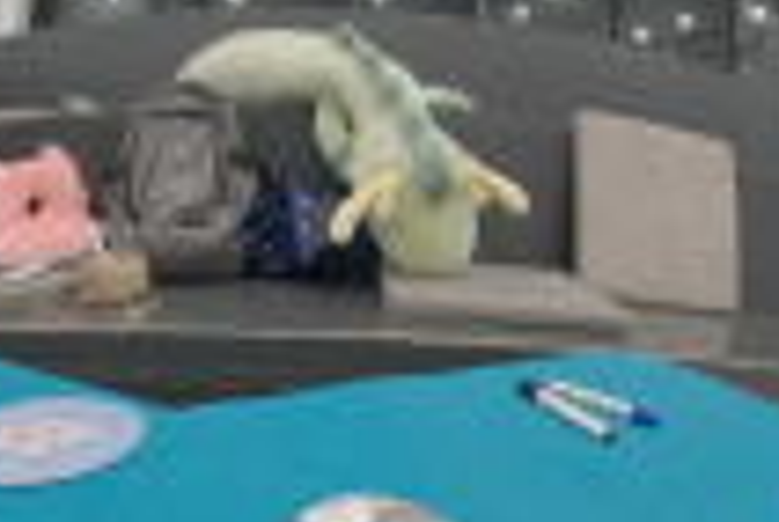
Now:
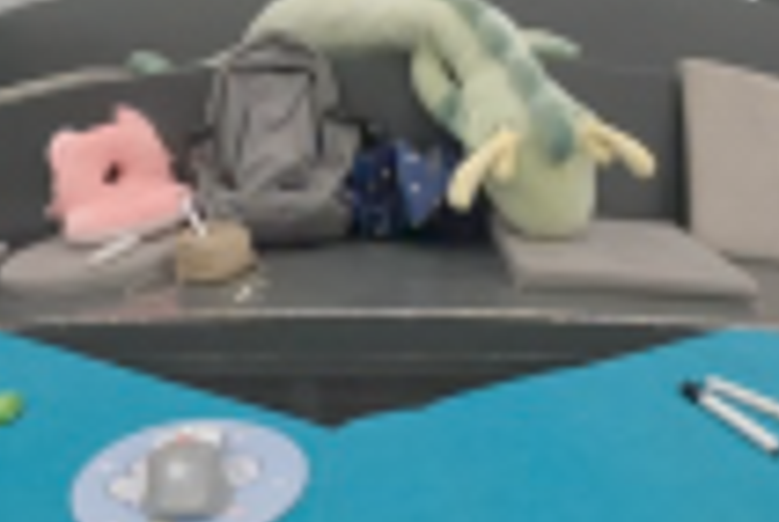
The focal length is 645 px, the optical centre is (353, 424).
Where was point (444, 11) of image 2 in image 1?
[345, 63]
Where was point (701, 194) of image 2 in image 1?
[589, 240]
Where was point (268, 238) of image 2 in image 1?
[166, 272]
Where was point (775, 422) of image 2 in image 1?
[614, 417]
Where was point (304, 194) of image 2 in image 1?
[202, 231]
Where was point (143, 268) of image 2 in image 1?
[49, 290]
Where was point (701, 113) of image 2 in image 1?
[592, 162]
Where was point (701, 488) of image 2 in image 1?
[517, 462]
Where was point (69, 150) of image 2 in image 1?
out of view
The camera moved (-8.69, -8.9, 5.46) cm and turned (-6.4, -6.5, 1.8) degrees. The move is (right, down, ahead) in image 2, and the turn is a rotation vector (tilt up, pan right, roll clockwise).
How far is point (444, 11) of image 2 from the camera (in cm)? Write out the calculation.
In image 1: (345, 63)
Lens distortion: too large to triangulate
Estimated depth ≈ 110.3 cm
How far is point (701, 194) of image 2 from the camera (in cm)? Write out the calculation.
In image 1: (589, 240)
Lens distortion: too large to triangulate
Estimated depth ≈ 122.0 cm
